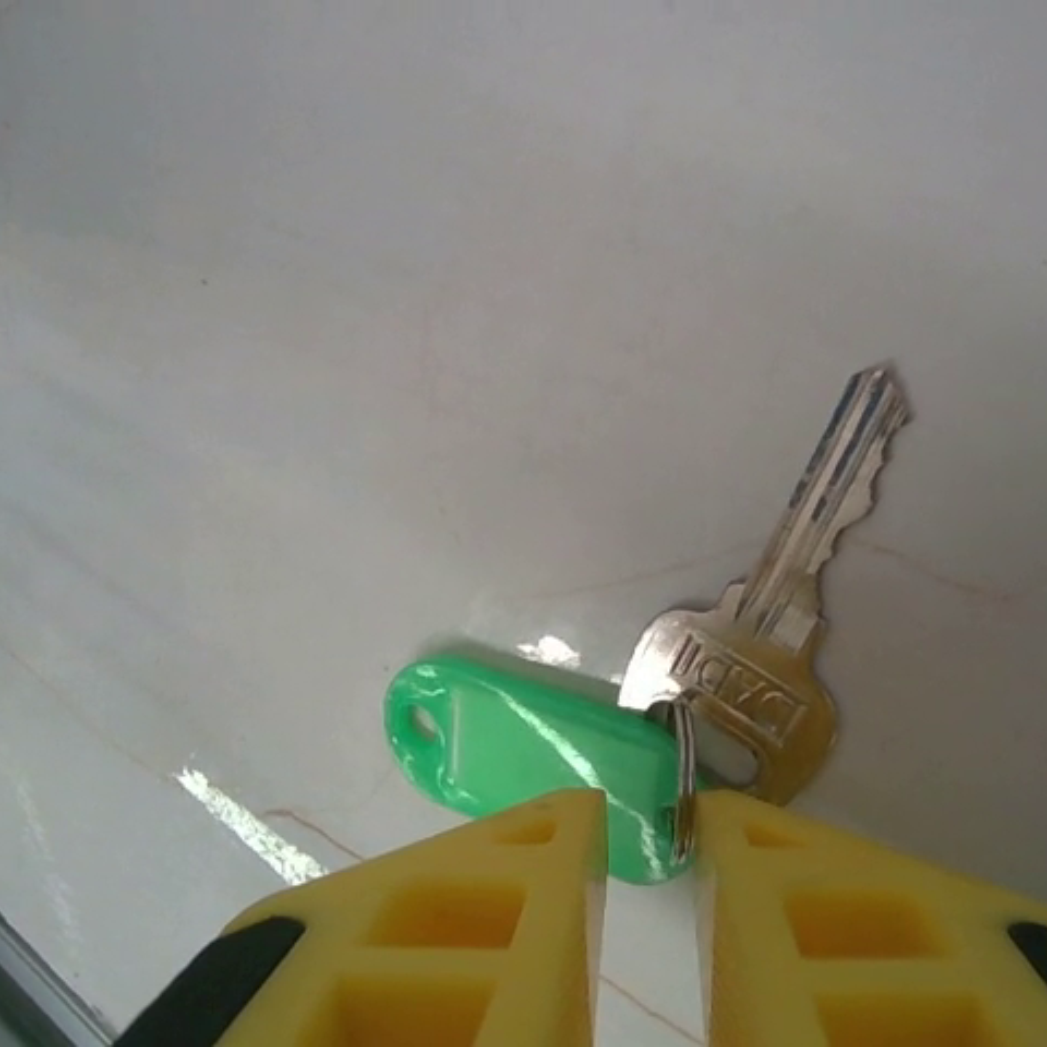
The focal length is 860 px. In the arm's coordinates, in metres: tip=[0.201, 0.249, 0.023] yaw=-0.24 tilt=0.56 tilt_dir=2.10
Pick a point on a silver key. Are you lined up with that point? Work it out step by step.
Silver key: at (808, 592)
Going straight down, the gripper lands at: (676, 805)
Gap right in the image: about 0.014 m
Gap up in the image: about 0.025 m
Image right, in the arm's axes = (cos(yaw), sin(yaw)) = (cos(-0.24), sin(-0.24)) = (0.971, -0.238)
Image up, in the arm's axes = (-sin(yaw), cos(yaw)) = (0.238, 0.971)
Move = gap right * image right + gap up * image up = 0.014 * (0.971, -0.238) + 0.025 * (0.238, 0.971) = (0.020, 0.021) m
Target = tip + move = (0.201, 0.249) + (0.020, 0.021) = (0.221, 0.270) m
Length of the move = sqrt(0.020^2 + 0.021^2) = 0.029 m
Lined up (within 0.02 m)? 0.029 >= 0.02, so no
